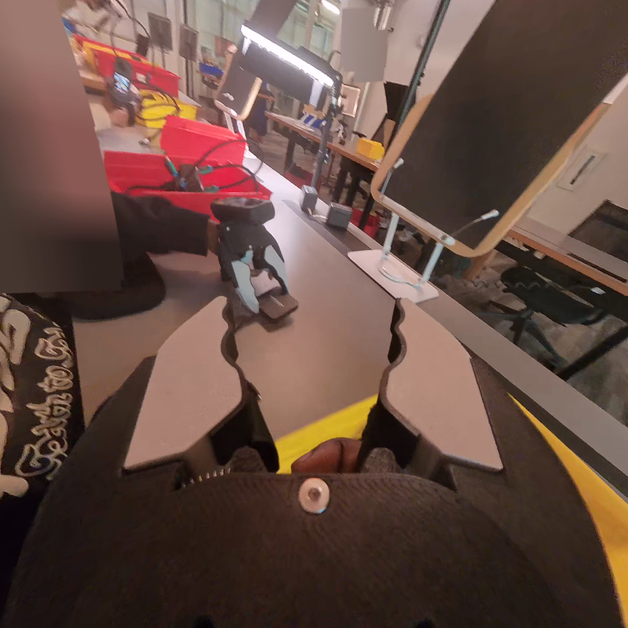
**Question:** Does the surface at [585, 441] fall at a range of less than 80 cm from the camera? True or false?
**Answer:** True.

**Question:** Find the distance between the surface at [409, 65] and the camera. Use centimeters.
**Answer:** 449.0

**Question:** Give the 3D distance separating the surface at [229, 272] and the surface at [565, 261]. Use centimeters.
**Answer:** 164.4

